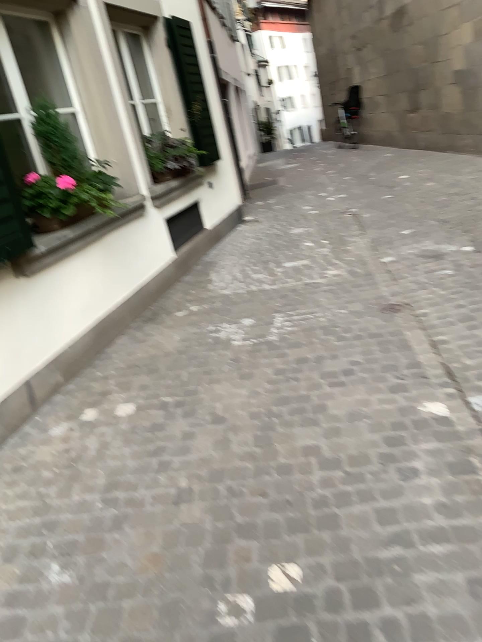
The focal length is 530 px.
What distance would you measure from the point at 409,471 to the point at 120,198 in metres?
3.30

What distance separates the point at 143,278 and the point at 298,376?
2049 mm

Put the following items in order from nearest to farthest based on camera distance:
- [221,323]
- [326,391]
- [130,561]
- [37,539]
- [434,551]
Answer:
[434,551] < [130,561] < [37,539] < [326,391] < [221,323]

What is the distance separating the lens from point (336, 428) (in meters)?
2.44

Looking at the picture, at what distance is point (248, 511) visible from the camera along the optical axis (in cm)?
203

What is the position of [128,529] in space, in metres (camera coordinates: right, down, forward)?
(-0.44, 0.81, 2.05)

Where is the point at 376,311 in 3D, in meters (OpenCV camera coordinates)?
(0.92, -0.06, 3.65)

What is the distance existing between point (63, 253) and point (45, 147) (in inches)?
29.6

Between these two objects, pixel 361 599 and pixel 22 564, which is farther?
pixel 22 564

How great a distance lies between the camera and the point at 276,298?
166 inches

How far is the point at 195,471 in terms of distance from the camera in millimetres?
2318

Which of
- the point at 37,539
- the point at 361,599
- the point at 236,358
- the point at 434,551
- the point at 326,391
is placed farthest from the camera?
the point at 236,358

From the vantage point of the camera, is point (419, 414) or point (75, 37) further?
point (75, 37)

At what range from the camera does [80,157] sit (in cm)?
366

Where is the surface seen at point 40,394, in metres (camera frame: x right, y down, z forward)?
(-1.19, 0.44, 3.15)

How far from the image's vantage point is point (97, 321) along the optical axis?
3.80m

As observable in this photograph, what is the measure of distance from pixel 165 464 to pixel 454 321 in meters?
1.97

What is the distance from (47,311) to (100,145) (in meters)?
1.77

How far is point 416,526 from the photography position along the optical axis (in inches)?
72.3

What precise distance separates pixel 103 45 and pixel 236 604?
4.08 m

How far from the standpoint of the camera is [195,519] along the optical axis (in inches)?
80.3

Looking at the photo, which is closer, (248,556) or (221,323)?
(248,556)

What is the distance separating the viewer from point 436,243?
15.7 ft
